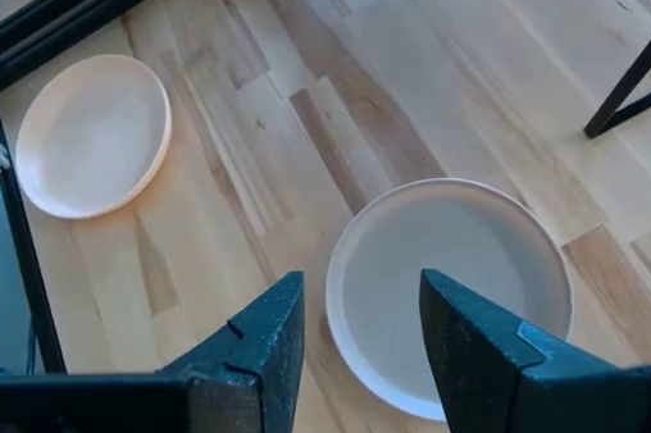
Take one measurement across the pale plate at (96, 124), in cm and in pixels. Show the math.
Physical size ≈ 18.5 cm
Edge pixels: (31, 200), (155, 76)
Size in the image = √((155 - 31)² + (200 - 76)²) = 175 px
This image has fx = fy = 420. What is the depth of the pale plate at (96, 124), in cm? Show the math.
Distance from the camera = focal length · physical size / size in the image = 420 · 18.5 / 175 = 44.4 cm
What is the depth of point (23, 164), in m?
0.455
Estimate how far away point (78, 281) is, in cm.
42.0
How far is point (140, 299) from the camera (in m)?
0.400
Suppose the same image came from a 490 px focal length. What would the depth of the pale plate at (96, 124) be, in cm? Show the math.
Distance from the camera = focal length · physical size / size in the image = 490 · 18.5 / 175 = 51.8 cm
